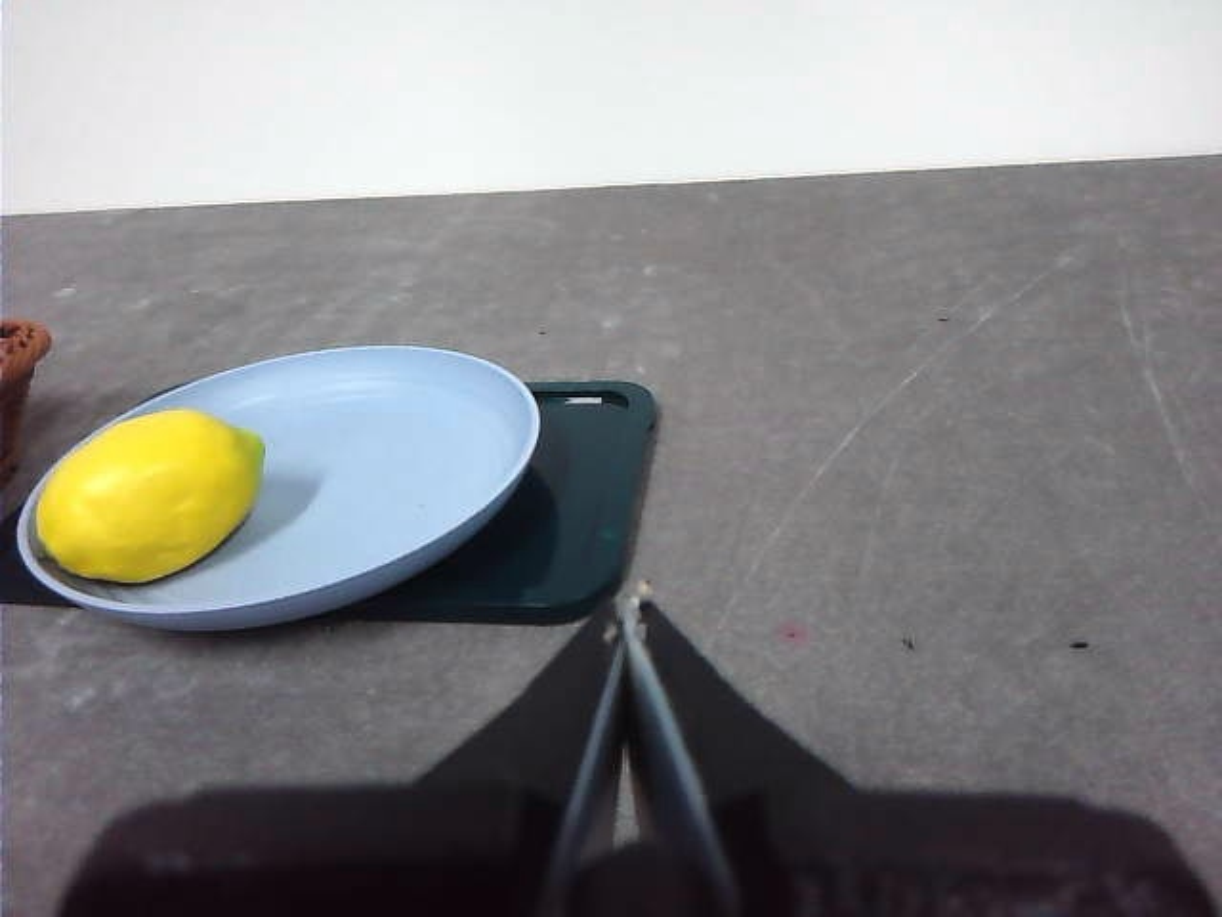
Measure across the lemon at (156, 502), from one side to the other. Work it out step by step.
True size ≈ 5.8 cm
Opposite edges: (111, 427), (194, 564)
Size in the image = sqrt((194 - 111)^2 + (564 - 427)^2) = 160 px
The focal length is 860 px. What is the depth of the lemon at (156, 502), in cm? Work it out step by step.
Distance from the camera = focal length * true size / size in the image = 860 * 5.8 / 160 = 31.2 cm
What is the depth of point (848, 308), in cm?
49.8
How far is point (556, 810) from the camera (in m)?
0.074
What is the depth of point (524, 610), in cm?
30.1
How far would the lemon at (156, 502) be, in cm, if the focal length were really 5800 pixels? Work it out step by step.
Distance from the camera = focal length * true size / size in the image = 5800 * 5.8 / 160 = 210.2 cm
